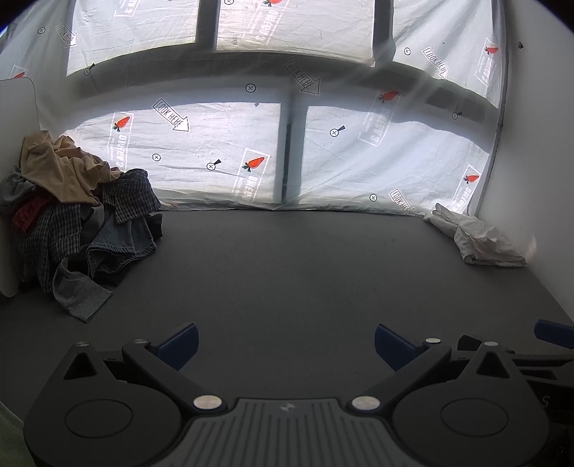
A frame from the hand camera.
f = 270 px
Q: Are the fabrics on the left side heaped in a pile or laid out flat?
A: The fabrics on the left are heaped in a loose pile.
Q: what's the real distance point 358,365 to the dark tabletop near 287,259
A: about 323 mm
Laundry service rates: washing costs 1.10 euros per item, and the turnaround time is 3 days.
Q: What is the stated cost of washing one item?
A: The stated cost of washing one item is 1.10 euros.
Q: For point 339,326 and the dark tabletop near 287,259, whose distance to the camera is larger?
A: the dark tabletop near 287,259
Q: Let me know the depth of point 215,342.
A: about 423 mm
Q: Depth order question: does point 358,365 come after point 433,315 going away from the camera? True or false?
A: false
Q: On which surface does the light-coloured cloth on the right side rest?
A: The light-coloured cloth on the right rests on the dark tabletop.
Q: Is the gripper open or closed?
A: The gripper is open.
